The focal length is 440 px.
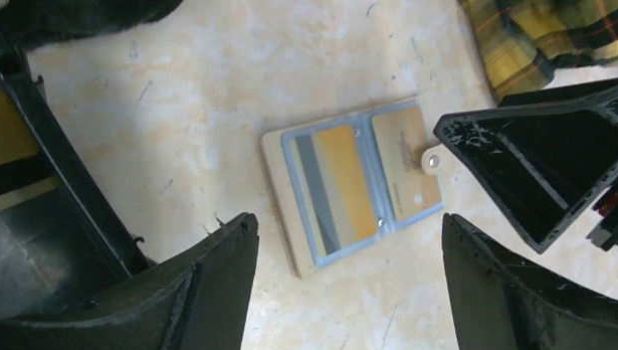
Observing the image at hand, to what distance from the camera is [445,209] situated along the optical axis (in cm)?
37.6

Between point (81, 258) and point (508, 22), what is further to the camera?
point (508, 22)

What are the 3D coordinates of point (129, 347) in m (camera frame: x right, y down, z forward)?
(-0.027, 0.026, 0.067)

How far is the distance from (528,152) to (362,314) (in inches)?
7.67

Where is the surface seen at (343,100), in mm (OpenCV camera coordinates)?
(27, -58, 332)

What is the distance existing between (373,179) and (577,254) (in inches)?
12.02

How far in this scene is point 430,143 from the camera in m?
0.368

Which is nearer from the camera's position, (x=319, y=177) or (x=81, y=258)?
(x=81, y=258)

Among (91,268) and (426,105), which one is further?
(426,105)

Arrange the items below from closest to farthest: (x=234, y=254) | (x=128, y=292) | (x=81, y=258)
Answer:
(x=128, y=292) → (x=234, y=254) → (x=81, y=258)

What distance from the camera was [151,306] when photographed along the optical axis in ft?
0.251

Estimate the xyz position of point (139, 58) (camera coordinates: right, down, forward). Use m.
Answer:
(-0.100, -0.069, 0.265)

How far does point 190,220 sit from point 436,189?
207 millimetres

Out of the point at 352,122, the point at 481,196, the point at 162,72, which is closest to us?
the point at 162,72

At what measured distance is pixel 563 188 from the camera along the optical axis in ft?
0.568

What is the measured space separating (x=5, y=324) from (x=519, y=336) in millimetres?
79

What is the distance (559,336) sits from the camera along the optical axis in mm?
63

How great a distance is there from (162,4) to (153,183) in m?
0.103

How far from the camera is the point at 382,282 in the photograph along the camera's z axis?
1.115 feet

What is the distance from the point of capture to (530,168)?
0.182 m

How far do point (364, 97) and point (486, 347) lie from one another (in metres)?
0.263

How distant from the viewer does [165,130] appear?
27.0 cm

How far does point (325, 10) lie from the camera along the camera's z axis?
328mm
